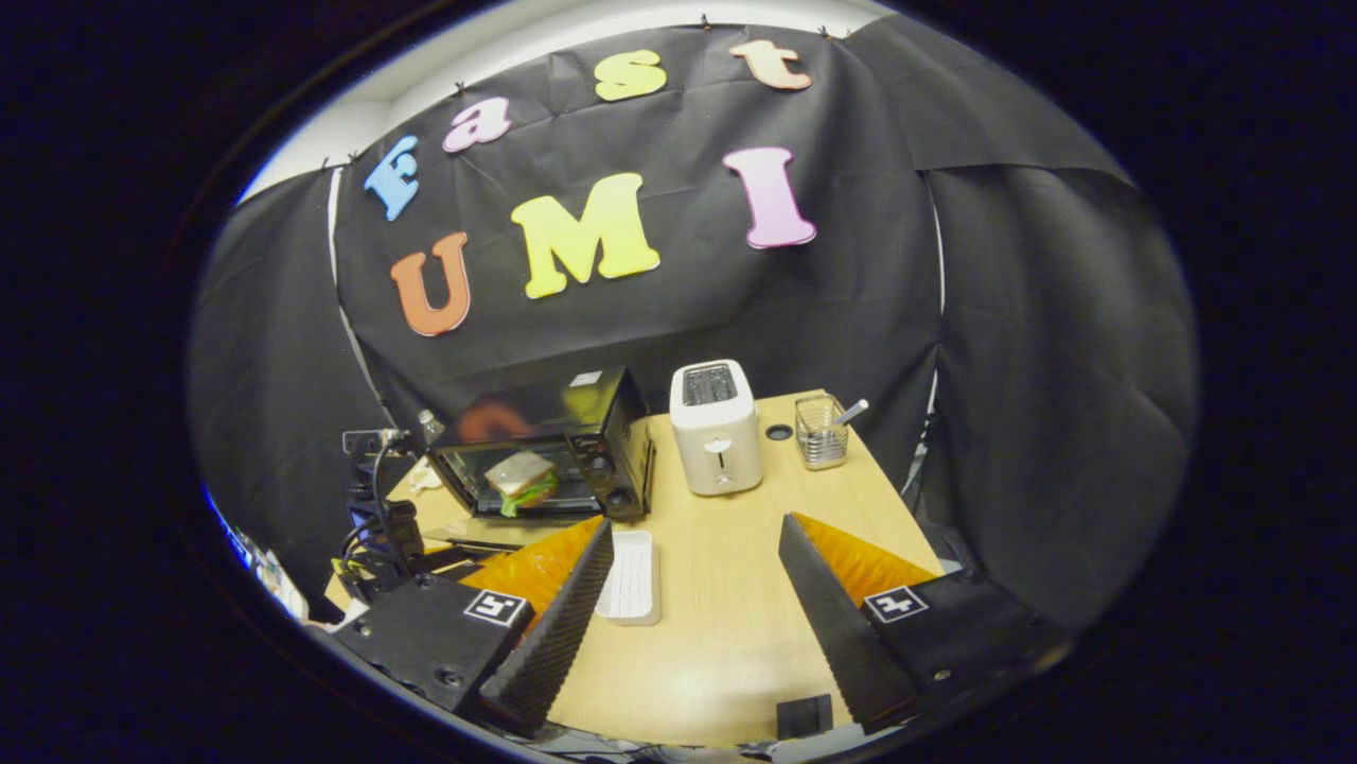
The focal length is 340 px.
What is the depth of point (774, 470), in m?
0.535
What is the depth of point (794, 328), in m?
0.788
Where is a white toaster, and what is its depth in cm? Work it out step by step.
Pixel: (714, 412)
Endpoints: (676, 435), (756, 419)
Apparent span = sqrt((756 - 676)^2 + (435 - 419)^2) = 82 px
Actual span ≈ 11.3 cm
Distance from the camera = focal length * actual span / apparent span = 340 * 11.3 / 82 = 46.9 cm
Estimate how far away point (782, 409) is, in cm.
69.0
